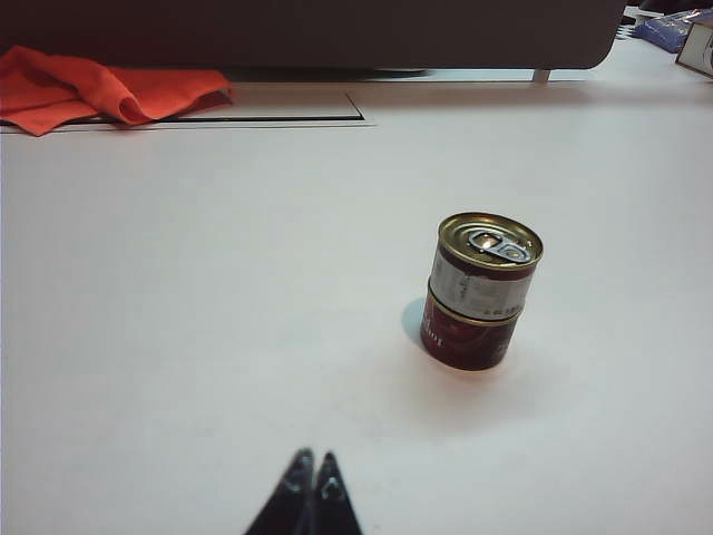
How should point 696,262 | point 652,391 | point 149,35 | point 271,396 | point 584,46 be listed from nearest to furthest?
1. point 271,396
2. point 652,391
3. point 696,262
4. point 149,35
5. point 584,46

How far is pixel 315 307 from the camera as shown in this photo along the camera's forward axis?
1.040 feet

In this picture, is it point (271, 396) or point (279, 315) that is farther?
point (279, 315)

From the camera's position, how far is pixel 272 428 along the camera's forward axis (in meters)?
0.24

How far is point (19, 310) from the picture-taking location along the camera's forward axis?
294 millimetres

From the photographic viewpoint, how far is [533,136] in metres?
0.58

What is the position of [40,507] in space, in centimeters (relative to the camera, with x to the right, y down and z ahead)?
(-13.2, 9.7, 20.5)

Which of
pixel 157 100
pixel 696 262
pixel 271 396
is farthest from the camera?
pixel 157 100

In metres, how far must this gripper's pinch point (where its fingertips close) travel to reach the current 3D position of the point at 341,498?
0.14

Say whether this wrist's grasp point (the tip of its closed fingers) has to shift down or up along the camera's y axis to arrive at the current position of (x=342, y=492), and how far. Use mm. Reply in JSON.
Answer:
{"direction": "down", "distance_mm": 59}

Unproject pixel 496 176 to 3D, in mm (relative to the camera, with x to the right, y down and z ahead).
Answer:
(126, -89, 490)

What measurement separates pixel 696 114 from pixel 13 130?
2.723 ft

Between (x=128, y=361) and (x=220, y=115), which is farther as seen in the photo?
(x=220, y=115)

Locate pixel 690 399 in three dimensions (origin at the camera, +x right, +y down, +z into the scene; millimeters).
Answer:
(179, 72, 281)

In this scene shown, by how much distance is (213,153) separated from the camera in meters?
0.48

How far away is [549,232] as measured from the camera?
0.41 metres

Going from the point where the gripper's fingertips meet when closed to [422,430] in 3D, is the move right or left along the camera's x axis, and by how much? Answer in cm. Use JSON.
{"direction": "right", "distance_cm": 3.7}

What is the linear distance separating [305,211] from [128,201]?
13.8 centimetres

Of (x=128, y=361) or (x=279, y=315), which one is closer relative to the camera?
(x=128, y=361)

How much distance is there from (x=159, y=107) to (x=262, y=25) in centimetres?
17.1

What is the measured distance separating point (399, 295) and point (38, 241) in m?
0.25

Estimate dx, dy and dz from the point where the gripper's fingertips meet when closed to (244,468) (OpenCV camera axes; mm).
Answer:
(-45, 51, 132)

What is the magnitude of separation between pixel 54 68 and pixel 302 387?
0.48 meters

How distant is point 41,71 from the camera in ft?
1.78

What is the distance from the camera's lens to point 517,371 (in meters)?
0.29

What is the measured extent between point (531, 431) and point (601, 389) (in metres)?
0.06

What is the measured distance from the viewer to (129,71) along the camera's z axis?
59.1 centimetres
